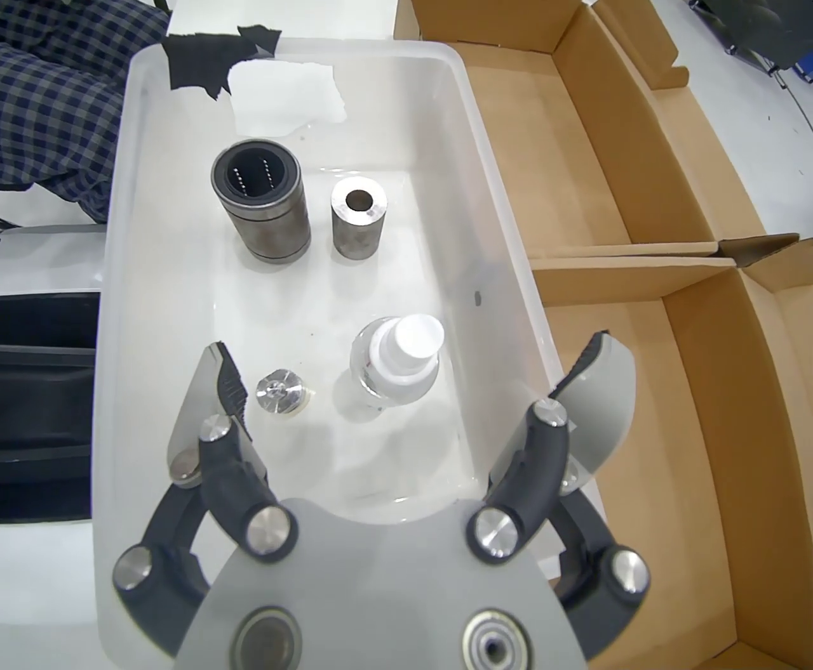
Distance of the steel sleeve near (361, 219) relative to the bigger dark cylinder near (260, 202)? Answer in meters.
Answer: 0.061 m
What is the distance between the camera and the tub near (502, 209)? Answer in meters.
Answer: 0.161 m
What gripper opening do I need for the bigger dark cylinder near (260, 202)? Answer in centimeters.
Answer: 4.9 cm
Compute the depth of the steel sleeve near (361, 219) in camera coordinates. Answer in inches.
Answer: 7.9 in
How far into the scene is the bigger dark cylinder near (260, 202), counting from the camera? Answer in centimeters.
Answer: 17.0 cm
